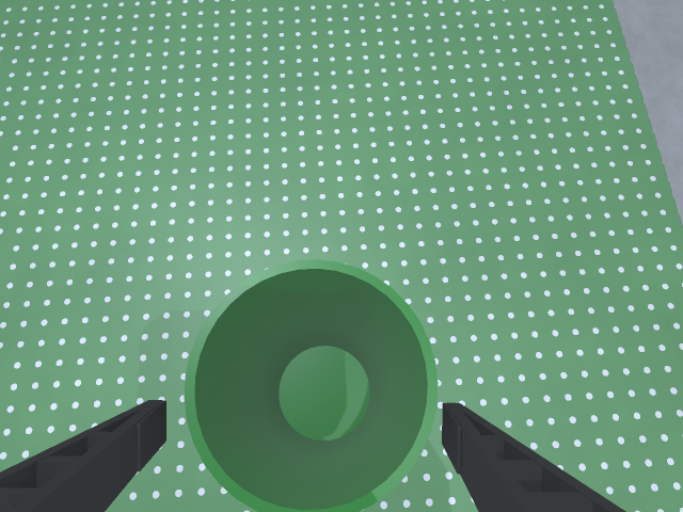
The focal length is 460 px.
What's the camera depth reading for the cup at pixel [311, 389]? -> 23.4 cm
How far away from the viewer does the spot at pixel [5, 134] sit? -> 28.5 cm
the camera and the spot at pixel [85, 139] more than 70 cm apart? -> no
I need the actual distance from the spot at pixel [5, 134] to the cup at pixel [311, 389], not the on-screen one. -> 24.4 cm
For this image, determine the depth of the spot at pixel [2, 454]. -> 22.9 cm
